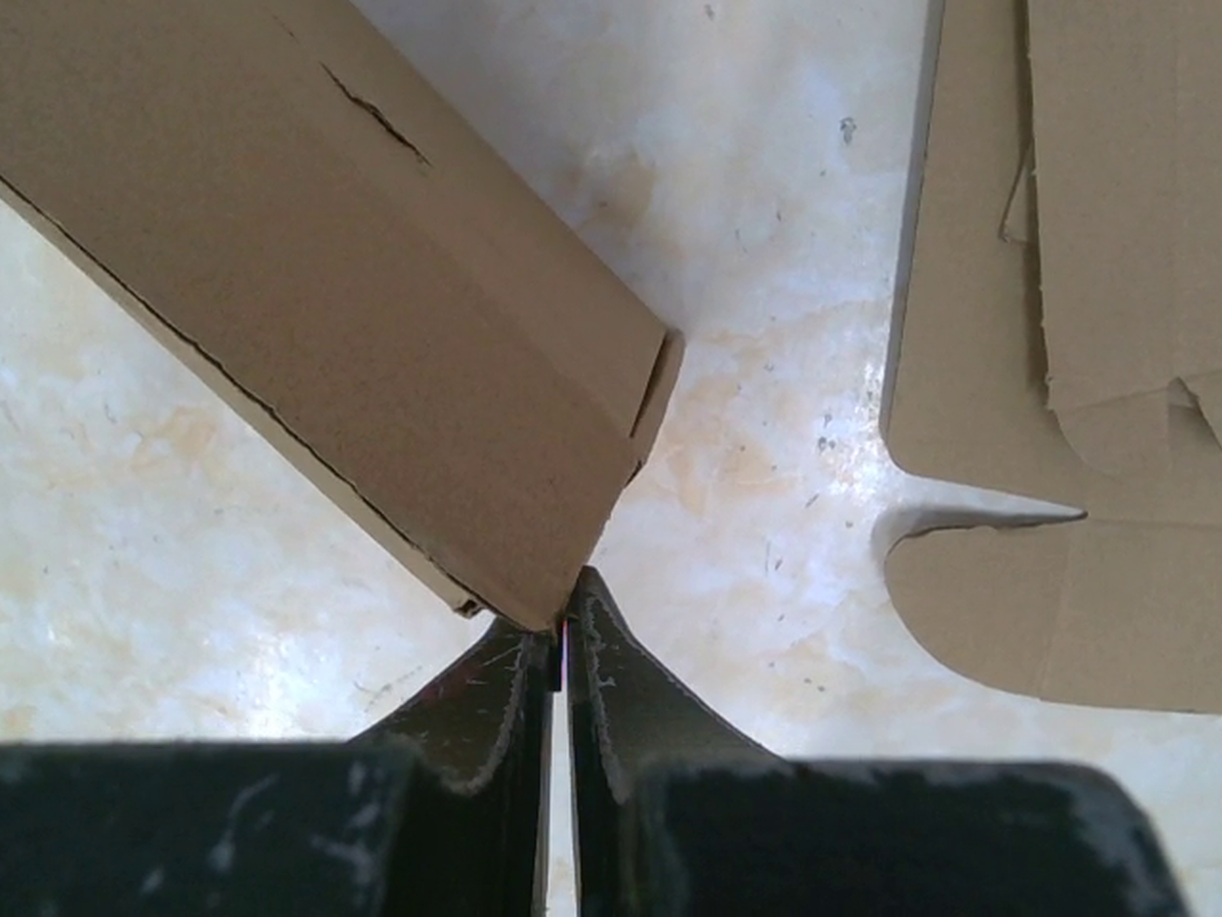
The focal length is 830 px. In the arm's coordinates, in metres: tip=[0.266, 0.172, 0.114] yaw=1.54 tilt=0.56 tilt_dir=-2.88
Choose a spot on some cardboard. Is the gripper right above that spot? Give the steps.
Cardboard: at (1188, 600)
Going straight down, the gripper lands at: (628, 423)
Gap right in the picture: about 0.161 m
Gap up in the picture: about -0.042 m
Picture right, in the arm's axes = (cos(yaw), sin(yaw)) = (cos(1.54), sin(1.54)) = (0.031, 1.000)
Picture up, in the arm's axes = (-sin(yaw), cos(yaw)) = (-1.000, 0.031)
Move = gap right * picture right + gap up * picture up = 0.161 * (0.031, 1.000) + (-0.042) * (-1.000, 0.031) = (0.047, 0.160) m
Goal = tip + move = (0.266, 0.172) + (0.047, 0.160) = (0.313, 0.332) m
Length of the move = sqrt(0.047^2 + 0.160^2) = 0.167 m
Lined up (within 0.02 m)? 0.167 >= 0.02, so no
